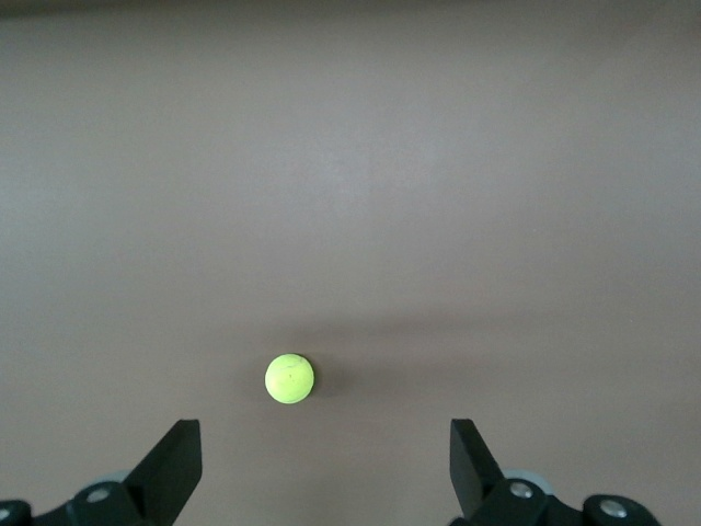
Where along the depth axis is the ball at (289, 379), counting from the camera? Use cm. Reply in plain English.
Its depth is about 56.4 centimeters.
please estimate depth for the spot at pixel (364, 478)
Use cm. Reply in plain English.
Around 62.7 centimeters.
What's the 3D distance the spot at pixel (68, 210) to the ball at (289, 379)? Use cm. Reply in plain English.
Somewhere around 40.4 centimeters.
